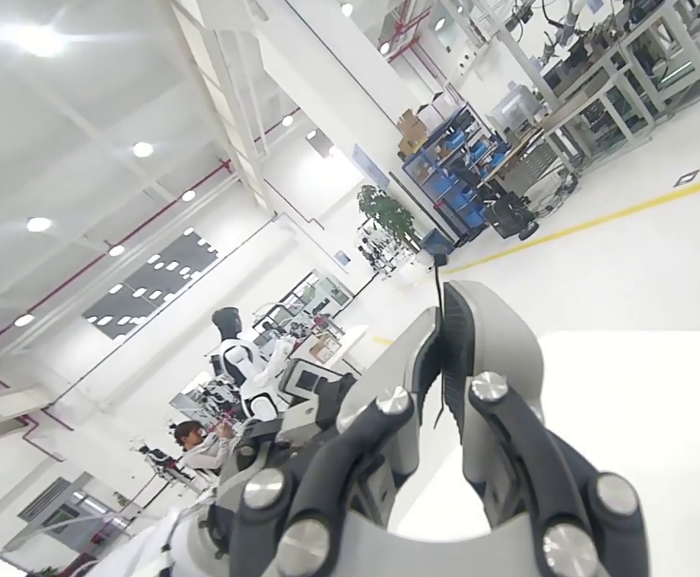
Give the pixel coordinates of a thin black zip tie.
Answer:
(437, 268)

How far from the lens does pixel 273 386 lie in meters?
3.11

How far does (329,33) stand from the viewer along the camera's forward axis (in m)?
5.96

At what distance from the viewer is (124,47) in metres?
7.40

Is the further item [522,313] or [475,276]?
[475,276]

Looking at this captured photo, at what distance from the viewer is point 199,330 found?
790.2 cm

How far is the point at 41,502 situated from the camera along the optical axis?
694.9 centimetres

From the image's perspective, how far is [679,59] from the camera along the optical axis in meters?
2.56

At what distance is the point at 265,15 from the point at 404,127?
2610 millimetres

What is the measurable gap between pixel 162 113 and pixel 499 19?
7.26m

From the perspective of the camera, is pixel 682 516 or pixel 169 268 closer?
pixel 682 516

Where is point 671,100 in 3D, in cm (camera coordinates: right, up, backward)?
(310.3, 185.4, -279.3)

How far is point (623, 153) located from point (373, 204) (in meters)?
4.19

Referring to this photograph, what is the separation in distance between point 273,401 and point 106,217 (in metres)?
8.13

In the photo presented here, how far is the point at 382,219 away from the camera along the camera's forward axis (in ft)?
21.75

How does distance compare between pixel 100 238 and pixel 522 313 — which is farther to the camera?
pixel 100 238

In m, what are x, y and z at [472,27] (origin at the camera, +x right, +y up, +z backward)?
(1.343, 2.818, -3.671)

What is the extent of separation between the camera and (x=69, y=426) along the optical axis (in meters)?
7.31
